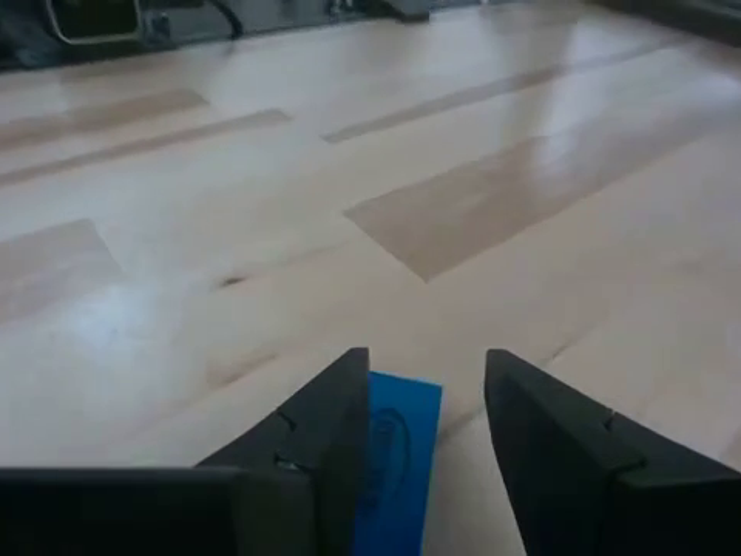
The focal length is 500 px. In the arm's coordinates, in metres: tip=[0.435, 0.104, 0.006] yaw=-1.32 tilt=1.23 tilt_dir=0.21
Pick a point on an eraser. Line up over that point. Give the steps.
Eraser: at (395, 445)
Where the gripper would land: (425, 382)
Error right in the image: about -0.006 m
Error up in the image: about -0.016 m
Image right, in the arm's axes = (cos(yaw), sin(yaw)) = (cos(-1.32), sin(-1.32)) = (0.248, -0.969)
Image up, in the arm's axes = (-sin(yaw), cos(yaw)) = (0.969, 0.248)
Move = error right * image right + error up * image up = -0.006 * (0.248, -0.969) + (-0.016) * (0.969, 0.248) = (-0.017, 0.002) m
Goal = tip + move = (0.435, 0.104) + (-0.017, 0.002) = (0.418, 0.106) m
Distance to move = sqrt((-0.017)^2 + 0.002^2) = 0.017 m
Already lined up (within 0.02 m)? 0.017 < 0.02, so yes
